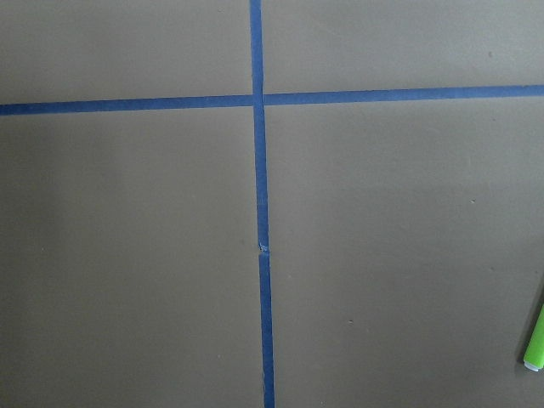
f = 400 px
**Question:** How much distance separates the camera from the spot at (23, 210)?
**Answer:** 36.2 cm

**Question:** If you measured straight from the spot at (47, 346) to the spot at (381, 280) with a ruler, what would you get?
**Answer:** 31.8 cm

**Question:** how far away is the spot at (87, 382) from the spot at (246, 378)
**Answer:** 15.0 cm

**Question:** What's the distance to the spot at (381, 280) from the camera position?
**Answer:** 36.2 cm

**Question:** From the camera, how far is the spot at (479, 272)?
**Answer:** 36.0 cm

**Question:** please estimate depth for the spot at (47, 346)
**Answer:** 37.0 cm

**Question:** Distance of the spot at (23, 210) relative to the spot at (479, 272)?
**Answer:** 42.2 cm

